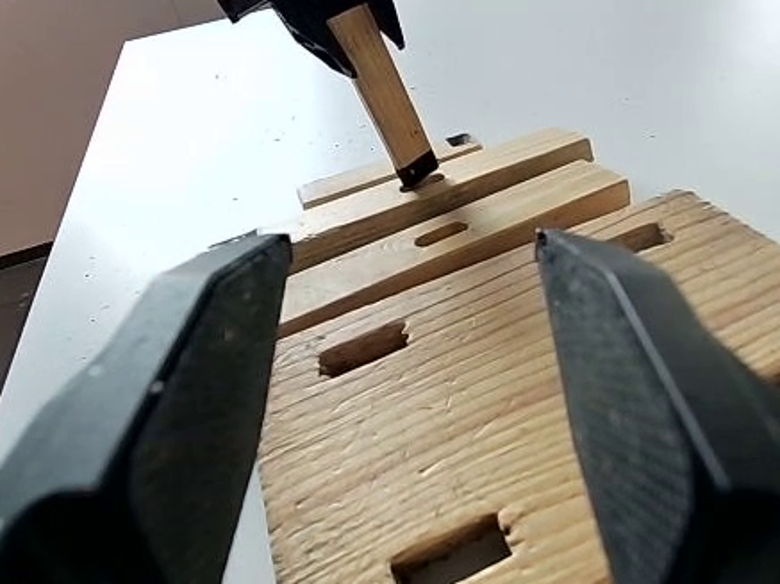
[request] I'm wondering whether the short crossbar is less wide than 0.05 m. Answer in JSON.
[reply] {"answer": true}
[request] From end to end, how long is the short crossbar? (Unit: metres) Round it. Answer in JSON.
[reply] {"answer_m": 0.10}
